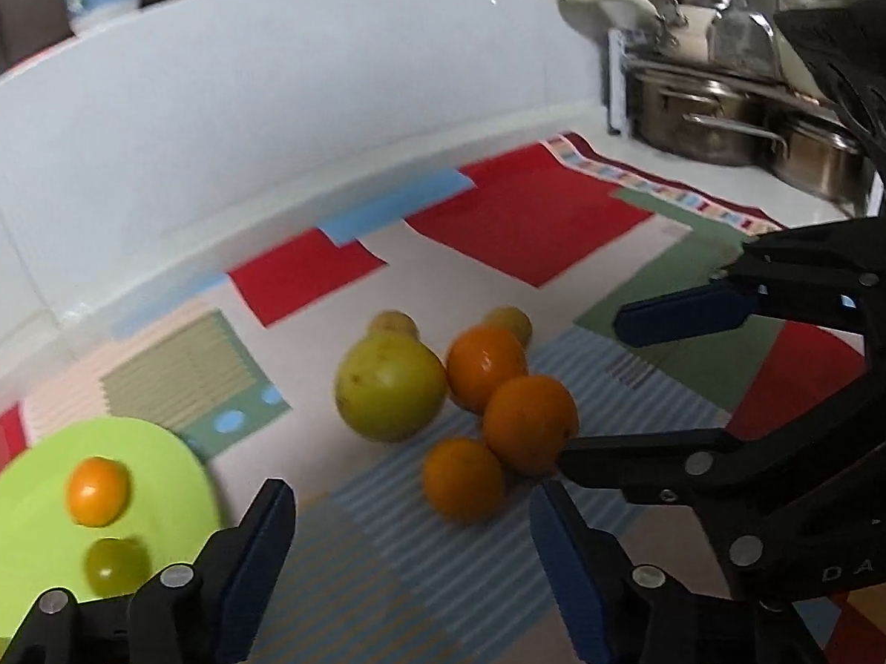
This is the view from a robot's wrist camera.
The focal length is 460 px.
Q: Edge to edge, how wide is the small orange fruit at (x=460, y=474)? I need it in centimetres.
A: That'd be about 3 cm.
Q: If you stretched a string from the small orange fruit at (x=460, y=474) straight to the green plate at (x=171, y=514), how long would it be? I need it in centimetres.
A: Looks like 13 cm.
